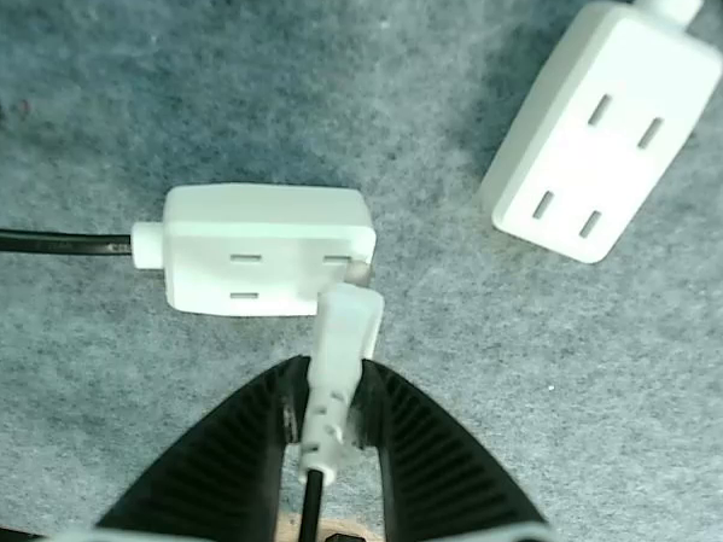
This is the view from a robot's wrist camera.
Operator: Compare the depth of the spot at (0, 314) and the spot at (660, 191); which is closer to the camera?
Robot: That would be the spot at (660, 191).
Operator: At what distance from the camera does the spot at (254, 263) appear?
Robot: Roughly 13.1 cm from the viewpoint.
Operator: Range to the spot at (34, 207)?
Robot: It's roughly 15.1 cm from the lens.
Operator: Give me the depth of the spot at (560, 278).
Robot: I'd say 15.2 cm.
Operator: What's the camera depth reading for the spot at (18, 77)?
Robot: That's 13.1 cm.
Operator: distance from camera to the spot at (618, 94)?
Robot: 10.5 cm.
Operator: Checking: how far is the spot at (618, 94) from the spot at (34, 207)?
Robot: Approximately 14.8 cm.
